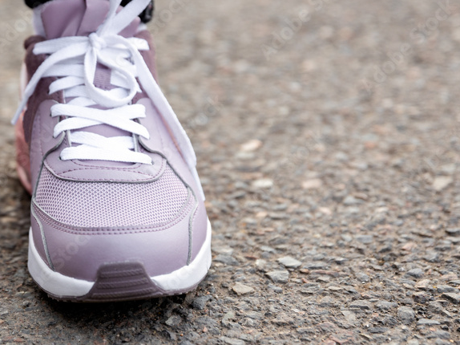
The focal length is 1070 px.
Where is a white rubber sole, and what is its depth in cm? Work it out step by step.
Pixel: (86, 286)
Edge pixels: (33, 277), (209, 267)
Span in pixels = sqrt((209 - 33)**2 + (277 - 267)**2) = 176 px
True span ~ 9.4 cm
Distance from the camera = focal length * true span / span in pixels = 1070 * 9.4 / 176 = 57.1 cm
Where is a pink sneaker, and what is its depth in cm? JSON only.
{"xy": [105, 156], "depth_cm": 58.8}
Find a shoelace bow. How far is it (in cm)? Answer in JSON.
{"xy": [123, 79], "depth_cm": 61.6}
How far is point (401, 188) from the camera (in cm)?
68.6
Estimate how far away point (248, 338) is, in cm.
56.0
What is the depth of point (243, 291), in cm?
59.6
